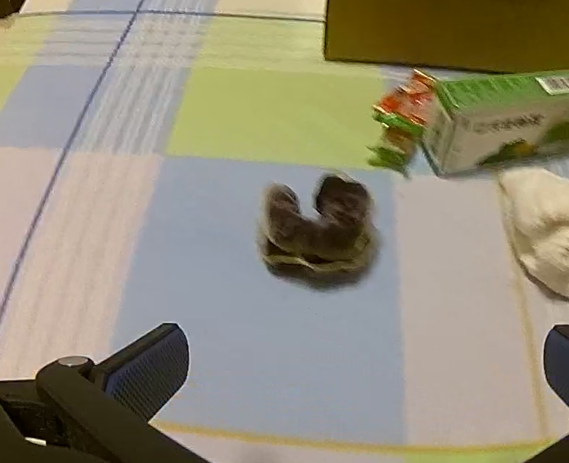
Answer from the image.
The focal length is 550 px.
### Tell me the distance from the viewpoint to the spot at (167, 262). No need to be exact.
Around 0.30 m.

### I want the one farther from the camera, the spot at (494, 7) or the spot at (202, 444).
The spot at (494, 7) is more distant.

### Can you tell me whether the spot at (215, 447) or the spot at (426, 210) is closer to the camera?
I'd say the spot at (215, 447).

